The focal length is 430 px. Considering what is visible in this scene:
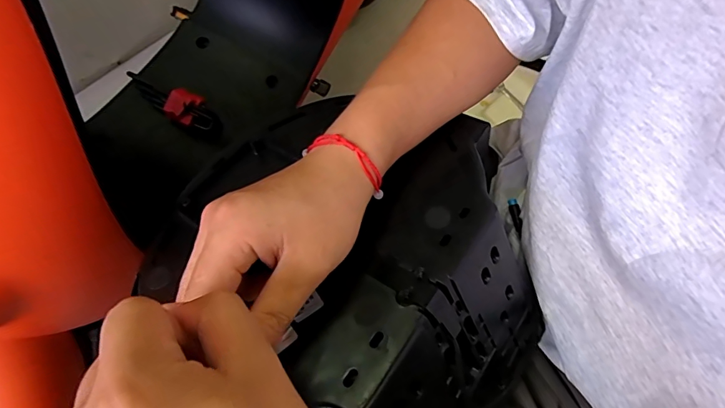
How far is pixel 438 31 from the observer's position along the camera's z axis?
29.7cm

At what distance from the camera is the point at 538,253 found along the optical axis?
315 millimetres

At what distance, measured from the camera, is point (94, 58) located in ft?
3.648

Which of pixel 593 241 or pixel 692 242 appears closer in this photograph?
pixel 692 242

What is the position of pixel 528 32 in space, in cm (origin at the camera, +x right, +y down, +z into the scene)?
(11.7, -12.0, 30.0)

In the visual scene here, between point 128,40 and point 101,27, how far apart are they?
0.282 ft

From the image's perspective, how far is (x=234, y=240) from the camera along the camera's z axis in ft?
0.653

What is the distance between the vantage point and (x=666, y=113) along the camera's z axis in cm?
21.4

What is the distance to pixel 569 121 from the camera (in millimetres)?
274

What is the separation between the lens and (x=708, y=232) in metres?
0.206

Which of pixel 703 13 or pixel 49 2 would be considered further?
pixel 49 2

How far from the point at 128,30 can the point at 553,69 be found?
1179 mm

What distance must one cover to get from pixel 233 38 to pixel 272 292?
2.231ft

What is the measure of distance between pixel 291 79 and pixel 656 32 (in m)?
0.650

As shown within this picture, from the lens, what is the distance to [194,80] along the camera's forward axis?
756mm

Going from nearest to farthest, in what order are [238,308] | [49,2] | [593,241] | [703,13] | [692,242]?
[238,308]
[703,13]
[692,242]
[593,241]
[49,2]

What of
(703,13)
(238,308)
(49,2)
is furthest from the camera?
(49,2)

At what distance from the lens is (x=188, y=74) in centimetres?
75.5

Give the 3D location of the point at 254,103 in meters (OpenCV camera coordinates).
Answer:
(-0.198, -0.184, 0.781)

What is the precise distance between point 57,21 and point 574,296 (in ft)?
3.931

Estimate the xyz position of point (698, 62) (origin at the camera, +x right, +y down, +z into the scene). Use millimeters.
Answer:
(155, -65, 197)

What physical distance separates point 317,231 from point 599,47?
18.6cm

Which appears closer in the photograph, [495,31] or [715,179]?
[715,179]
